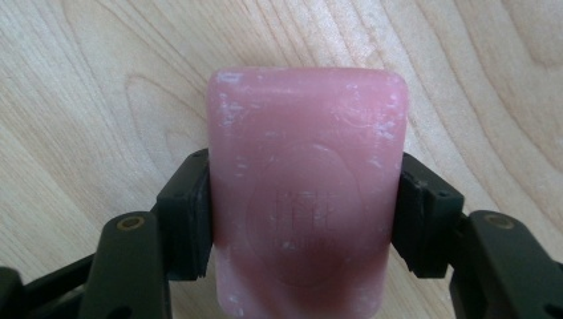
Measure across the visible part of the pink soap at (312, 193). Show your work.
Actual size ≈ 4.4 cm
Endpoints: (213, 193), (396, 193)
Size in the image = 396 − 213 = 183 px
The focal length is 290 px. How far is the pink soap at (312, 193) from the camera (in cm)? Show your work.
Distance = focal length × actual size / size in the image = 290 × 4.4 / 183 = 7.0 cm
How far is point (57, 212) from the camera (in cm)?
10.7
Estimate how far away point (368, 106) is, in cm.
6.1
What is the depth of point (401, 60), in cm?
9.2
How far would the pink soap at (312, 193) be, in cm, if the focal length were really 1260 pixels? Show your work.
Distance = focal length × actual size / size in the image = 1260 × 4.4 / 183 = 30.3 cm
